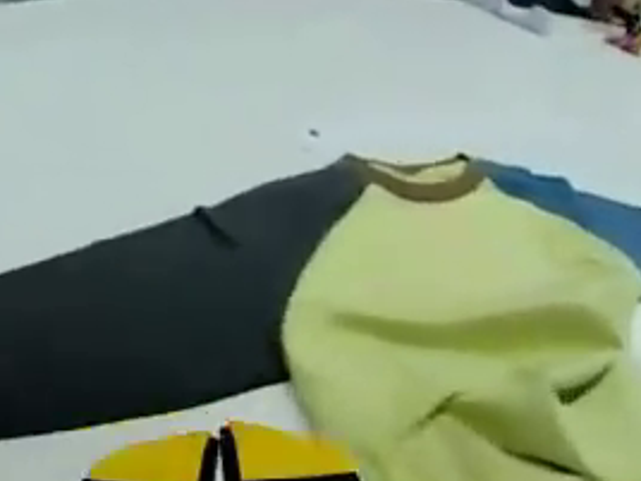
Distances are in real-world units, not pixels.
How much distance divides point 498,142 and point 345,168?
0.209 metres

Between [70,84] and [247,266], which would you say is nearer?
[247,266]

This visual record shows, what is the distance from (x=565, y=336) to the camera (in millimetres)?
276

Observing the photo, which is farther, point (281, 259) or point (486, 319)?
point (281, 259)

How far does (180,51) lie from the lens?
577 millimetres

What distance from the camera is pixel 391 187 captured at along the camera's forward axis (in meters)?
0.388

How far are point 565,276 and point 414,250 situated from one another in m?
0.122

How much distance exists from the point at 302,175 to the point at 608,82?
74.1 cm

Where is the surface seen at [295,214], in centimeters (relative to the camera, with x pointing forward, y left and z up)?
(35.5, 1.7, 1.8)

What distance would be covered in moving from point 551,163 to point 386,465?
15.49 inches

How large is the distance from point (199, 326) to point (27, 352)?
3.74 inches

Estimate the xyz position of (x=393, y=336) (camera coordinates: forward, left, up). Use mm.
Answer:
(283, -42, -54)

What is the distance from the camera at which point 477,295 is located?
317 millimetres

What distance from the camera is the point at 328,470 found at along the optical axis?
8.7cm

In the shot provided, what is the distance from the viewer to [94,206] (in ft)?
1.083

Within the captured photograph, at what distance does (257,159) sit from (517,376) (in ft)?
0.861

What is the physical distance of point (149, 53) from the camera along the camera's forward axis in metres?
0.560

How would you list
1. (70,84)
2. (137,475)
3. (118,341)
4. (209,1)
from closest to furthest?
1. (137,475)
2. (118,341)
3. (70,84)
4. (209,1)

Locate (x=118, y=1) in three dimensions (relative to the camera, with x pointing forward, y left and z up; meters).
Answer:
(0.731, 0.325, 0.400)

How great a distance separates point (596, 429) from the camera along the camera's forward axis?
240 millimetres

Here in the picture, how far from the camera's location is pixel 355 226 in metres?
0.352

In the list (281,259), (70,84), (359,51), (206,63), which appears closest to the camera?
(281,259)

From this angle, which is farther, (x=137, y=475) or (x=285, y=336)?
(x=285, y=336)
